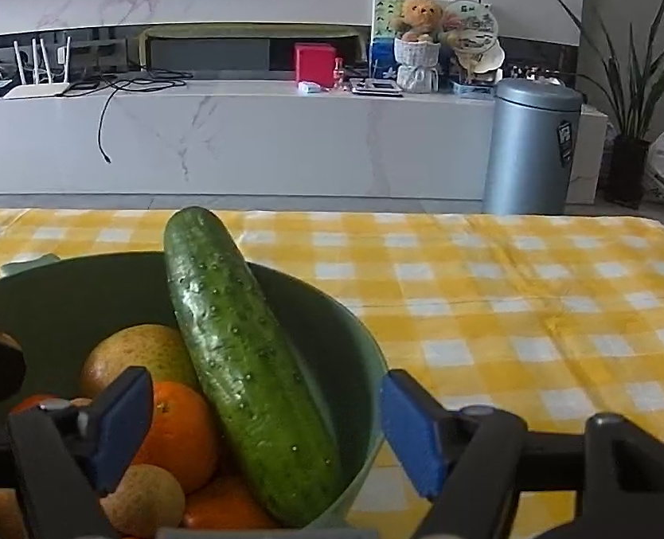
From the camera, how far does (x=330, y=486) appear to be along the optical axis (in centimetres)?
19.1

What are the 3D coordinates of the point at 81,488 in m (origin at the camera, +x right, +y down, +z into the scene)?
(-0.031, 0.028, 0.067)

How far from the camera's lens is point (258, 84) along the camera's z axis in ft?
5.740

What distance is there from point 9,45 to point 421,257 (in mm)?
1844

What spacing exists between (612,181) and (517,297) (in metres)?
1.670

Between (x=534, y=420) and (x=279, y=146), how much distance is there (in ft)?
4.835

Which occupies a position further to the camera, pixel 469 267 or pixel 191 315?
pixel 469 267

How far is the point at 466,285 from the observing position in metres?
0.449

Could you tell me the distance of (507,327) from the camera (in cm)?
39.7

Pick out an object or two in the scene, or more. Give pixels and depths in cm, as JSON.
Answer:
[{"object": "cucumber", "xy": [246, 356], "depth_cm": 21.5}]

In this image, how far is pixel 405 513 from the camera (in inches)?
9.86

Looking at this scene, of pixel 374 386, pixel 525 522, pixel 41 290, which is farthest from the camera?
pixel 41 290

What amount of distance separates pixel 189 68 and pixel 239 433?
1865 millimetres

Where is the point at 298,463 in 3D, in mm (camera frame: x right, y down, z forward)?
(-10, 65, 193)

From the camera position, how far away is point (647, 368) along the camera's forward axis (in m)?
0.356

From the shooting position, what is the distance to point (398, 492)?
0.861 ft

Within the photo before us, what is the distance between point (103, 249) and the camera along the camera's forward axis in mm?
470

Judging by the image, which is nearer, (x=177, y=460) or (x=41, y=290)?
(x=177, y=460)
